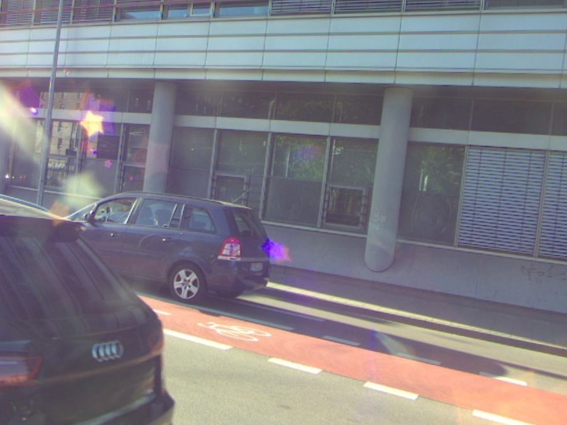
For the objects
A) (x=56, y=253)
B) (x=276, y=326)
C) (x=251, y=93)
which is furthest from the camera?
(x=251, y=93)

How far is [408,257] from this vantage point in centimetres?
1486

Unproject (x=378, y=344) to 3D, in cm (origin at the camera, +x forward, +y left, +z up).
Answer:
(921, -125, -174)

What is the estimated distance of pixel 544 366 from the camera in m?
9.82

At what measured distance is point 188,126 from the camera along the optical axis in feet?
55.5

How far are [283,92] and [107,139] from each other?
8.75 metres

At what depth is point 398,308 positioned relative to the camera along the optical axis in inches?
492

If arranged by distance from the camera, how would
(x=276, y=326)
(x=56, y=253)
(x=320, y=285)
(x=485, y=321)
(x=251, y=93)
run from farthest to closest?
(x=251, y=93)
(x=320, y=285)
(x=485, y=321)
(x=276, y=326)
(x=56, y=253)

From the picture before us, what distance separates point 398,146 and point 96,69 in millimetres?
8209

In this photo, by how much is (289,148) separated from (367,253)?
133 inches

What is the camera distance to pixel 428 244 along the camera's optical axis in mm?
14920

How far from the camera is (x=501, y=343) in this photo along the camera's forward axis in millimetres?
11219

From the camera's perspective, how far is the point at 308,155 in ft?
53.5

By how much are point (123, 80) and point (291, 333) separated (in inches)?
398

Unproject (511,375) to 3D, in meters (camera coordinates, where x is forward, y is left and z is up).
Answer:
(8.64, -2.75, -1.94)

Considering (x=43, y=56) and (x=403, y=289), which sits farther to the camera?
(x=43, y=56)

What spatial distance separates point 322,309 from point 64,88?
1142cm

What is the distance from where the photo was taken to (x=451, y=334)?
450 inches

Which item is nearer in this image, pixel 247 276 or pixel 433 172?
pixel 247 276

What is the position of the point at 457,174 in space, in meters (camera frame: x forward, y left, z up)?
(15.20, -3.75, 0.82)

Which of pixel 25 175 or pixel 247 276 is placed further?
pixel 25 175

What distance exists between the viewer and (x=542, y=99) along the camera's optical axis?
14610 mm

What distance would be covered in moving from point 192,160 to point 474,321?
838 cm
